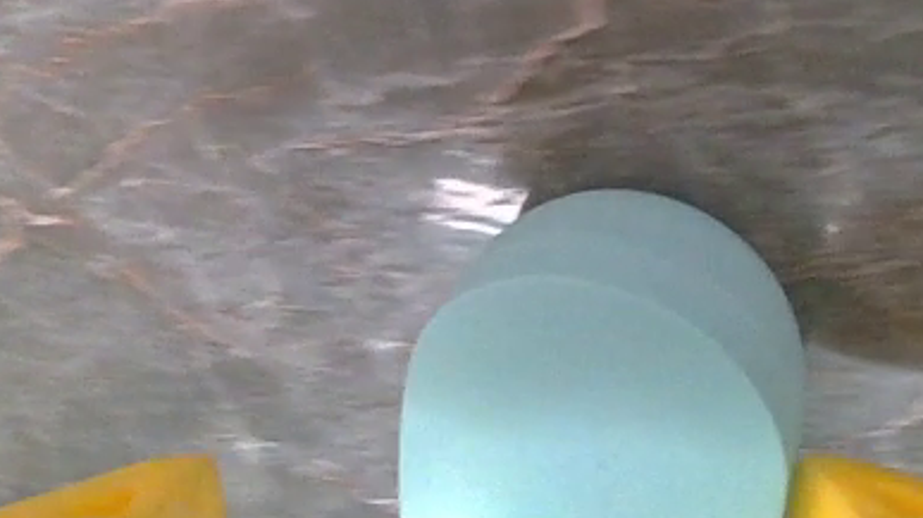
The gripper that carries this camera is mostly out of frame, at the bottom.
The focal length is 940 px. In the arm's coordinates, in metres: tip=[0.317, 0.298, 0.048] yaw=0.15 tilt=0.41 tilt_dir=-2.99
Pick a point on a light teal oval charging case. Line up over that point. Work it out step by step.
Light teal oval charging case: pixel (606, 383)
Where the gripper would land: (507, 500)
Offset right in the image: about 0.008 m
Offset up in the image: about 0.016 m
Image right, in the arm's axes = (cos(yaw), sin(yaw)) = (cos(0.15), sin(0.15)) = (0.989, 0.149)
Image up, in the arm's axes = (-sin(yaw), cos(yaw)) = (-0.149, 0.989)
Move = offset right * image right + offset up * image up = 0.008 * (0.989, 0.149) + 0.016 * (-0.149, 0.989) = (0.006, 0.017) m
Target = tip + move = (0.317, 0.298) + (0.006, 0.017) = (0.323, 0.315) m
Distance to move = sqrt(0.006^2 + 0.017^2) = 0.018 m
Lined up before moving (within 0.02 m)? 0.018 < 0.02, so yes
